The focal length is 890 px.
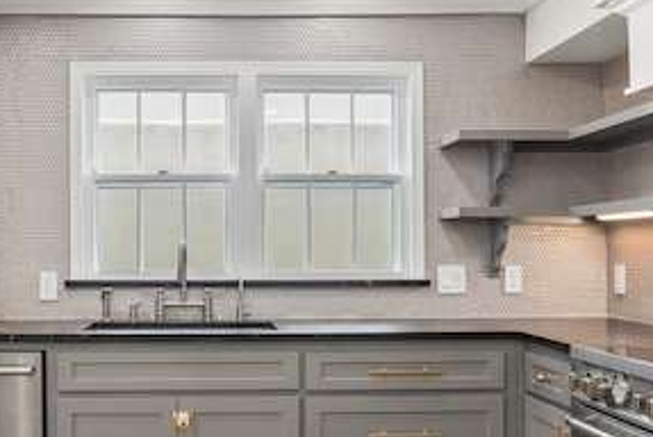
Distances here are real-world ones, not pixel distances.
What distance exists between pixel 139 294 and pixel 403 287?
3.92 ft

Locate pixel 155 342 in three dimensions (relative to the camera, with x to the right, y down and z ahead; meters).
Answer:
(-0.64, 0.46, 3.26)

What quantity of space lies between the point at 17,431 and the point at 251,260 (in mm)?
1305

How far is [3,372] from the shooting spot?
127 inches

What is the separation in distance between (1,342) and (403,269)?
1821mm

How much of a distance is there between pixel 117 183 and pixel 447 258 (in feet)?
5.04

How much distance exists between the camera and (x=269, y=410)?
10.8ft

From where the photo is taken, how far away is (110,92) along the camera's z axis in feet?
13.4

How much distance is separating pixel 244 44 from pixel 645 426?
247cm

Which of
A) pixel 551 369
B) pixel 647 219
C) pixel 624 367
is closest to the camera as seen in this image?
pixel 624 367

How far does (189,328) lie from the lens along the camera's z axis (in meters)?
3.51

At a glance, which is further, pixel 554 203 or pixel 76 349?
pixel 554 203

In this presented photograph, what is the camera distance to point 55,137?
13.0ft

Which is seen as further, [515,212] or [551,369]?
[515,212]

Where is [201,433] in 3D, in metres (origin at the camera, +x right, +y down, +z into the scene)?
(-0.47, 0.81, 3.26)

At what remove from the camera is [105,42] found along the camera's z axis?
4018 millimetres

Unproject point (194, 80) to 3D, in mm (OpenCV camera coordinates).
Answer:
(-605, -620, 4094)

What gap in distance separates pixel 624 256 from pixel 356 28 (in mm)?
1549

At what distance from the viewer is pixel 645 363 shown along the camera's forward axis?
2.39 meters

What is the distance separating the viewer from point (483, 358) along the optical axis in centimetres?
338

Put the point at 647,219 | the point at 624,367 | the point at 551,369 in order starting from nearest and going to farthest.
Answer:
1. the point at 624,367
2. the point at 551,369
3. the point at 647,219

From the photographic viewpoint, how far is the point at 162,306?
388cm

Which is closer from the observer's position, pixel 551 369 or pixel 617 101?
pixel 551 369
